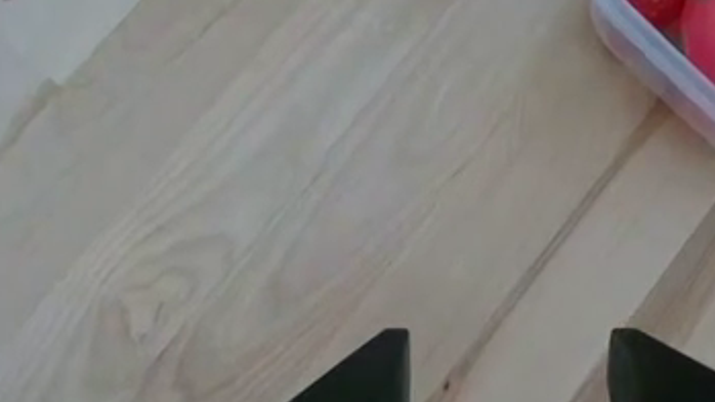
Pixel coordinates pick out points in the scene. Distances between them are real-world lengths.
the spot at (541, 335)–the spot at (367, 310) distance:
7.2 cm
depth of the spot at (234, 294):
26.6 cm
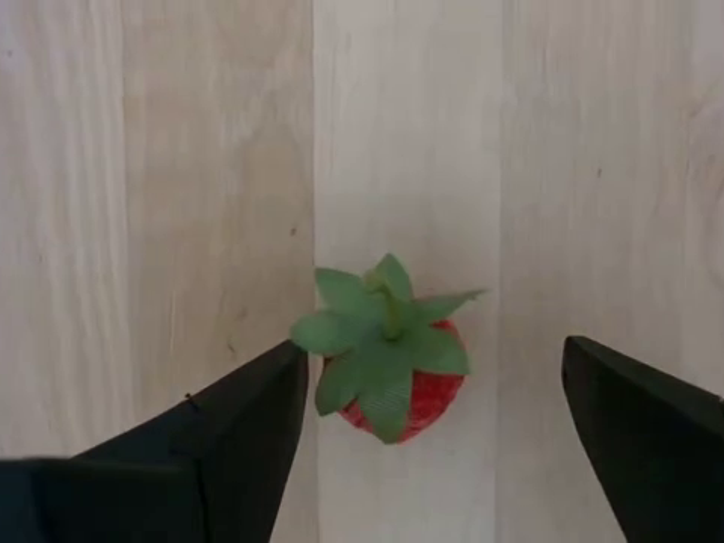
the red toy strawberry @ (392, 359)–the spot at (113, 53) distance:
10.2 cm
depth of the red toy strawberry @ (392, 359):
10.2 cm
